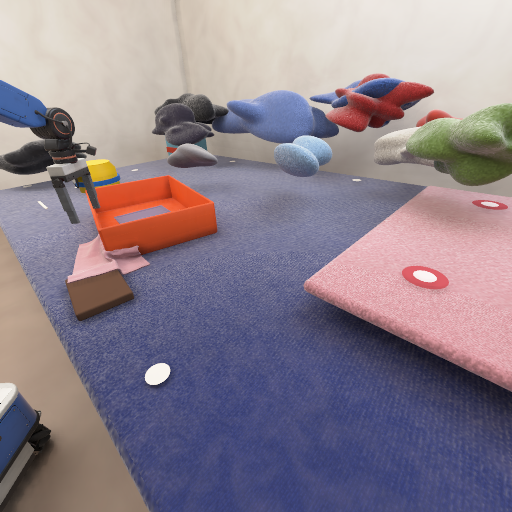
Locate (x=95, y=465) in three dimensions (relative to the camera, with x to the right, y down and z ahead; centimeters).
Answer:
(-47.9, 62.5, 79.7)

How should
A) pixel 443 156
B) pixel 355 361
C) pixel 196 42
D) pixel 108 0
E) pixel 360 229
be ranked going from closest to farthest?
1. pixel 355 361
2. pixel 443 156
3. pixel 360 229
4. pixel 108 0
5. pixel 196 42

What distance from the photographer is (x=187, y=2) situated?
9.554ft

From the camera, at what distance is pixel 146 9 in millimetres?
2871

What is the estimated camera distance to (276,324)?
2.249 feet

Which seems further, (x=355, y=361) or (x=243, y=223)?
(x=243, y=223)

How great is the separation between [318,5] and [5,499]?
3.11 m

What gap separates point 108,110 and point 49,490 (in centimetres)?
329.1

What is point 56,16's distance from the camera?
2.40 metres

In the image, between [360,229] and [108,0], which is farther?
[108,0]

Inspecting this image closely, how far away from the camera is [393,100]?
4.771 feet

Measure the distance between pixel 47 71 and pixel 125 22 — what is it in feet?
3.17

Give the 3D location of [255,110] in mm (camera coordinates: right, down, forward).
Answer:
(-4, -1067, 1958)

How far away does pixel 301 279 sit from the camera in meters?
0.85

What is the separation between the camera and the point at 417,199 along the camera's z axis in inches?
44.38

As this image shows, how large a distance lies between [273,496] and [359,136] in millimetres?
2421

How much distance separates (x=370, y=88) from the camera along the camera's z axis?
1462 millimetres

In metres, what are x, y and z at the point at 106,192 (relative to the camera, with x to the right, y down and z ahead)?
(-0.789, -0.335, 1.411)

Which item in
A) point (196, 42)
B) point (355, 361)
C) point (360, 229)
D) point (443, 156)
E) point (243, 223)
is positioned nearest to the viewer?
point (355, 361)

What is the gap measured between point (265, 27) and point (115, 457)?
316.1 centimetres

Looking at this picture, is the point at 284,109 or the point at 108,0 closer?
the point at 284,109

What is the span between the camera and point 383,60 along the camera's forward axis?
6.253ft

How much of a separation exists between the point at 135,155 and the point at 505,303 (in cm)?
362.0
